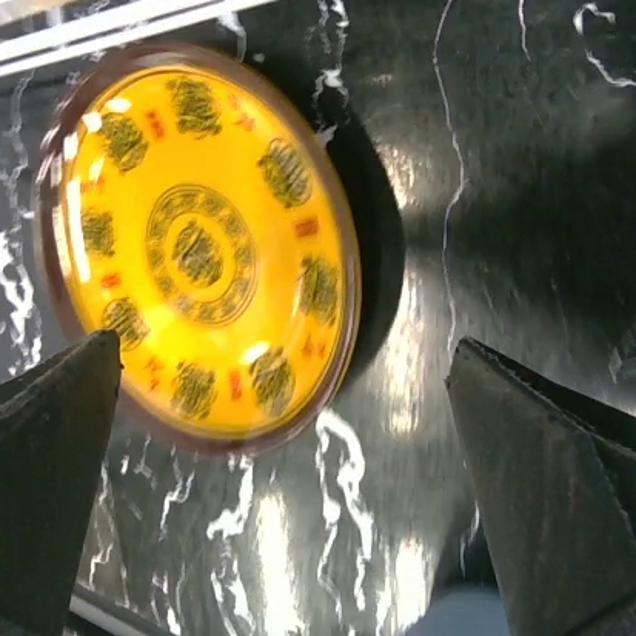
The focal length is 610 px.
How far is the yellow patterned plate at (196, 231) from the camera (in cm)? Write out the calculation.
Real span ~ 14.6 cm
Opposite edges: (148, 45), (248, 442)
Span in the image = sqrt((248 - 148)**2 + (442 - 45)**2) = 409 px
Distance from the camera = focal length * real span / span in the image = 610 * 14.6 / 409 = 21.8 cm
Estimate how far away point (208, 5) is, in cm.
20.4
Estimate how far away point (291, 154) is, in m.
0.189
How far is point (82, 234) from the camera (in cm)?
25.7
